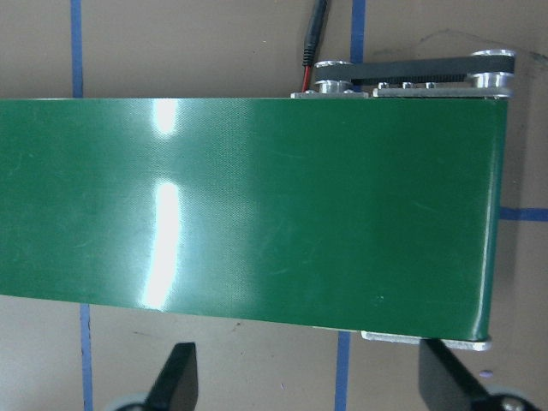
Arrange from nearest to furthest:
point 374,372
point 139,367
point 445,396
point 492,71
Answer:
point 445,396 → point 492,71 → point 374,372 → point 139,367

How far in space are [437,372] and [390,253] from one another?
0.137m

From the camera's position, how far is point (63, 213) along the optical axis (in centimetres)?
29.0

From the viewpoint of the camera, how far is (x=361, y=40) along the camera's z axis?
0.304 meters

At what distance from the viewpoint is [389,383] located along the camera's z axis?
33.2 cm

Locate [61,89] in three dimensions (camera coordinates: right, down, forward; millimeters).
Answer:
(-195, -102, 353)

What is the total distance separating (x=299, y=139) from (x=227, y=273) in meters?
0.104

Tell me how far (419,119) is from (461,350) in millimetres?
197

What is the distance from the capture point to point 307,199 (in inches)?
10.21

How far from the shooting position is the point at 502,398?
0.105m

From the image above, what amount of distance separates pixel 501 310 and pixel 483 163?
140 mm

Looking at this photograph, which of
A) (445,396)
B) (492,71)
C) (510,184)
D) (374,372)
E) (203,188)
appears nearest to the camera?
(445,396)

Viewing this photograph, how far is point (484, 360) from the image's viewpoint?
31.7 cm

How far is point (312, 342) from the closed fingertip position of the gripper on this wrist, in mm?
191

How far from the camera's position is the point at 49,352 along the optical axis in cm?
38.9

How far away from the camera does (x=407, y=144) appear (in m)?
0.245

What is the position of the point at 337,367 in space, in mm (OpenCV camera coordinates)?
(50, 141, 339)

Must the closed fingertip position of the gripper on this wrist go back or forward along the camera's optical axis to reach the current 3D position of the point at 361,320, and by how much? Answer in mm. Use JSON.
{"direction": "forward", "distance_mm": 100}

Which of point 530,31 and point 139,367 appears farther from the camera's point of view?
point 139,367

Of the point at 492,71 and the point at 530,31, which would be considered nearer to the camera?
the point at 492,71

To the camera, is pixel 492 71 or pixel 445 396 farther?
pixel 492 71

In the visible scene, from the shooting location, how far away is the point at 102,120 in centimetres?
27.8

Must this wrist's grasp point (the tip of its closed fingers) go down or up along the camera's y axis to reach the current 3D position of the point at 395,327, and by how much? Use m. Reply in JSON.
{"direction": "down", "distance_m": 0.021}

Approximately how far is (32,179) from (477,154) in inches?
12.10

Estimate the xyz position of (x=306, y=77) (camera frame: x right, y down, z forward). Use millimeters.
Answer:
(22, -99, 312)

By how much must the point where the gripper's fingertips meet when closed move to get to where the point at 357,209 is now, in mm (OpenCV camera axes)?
(40, -56, 95)

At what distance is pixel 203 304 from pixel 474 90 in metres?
0.222
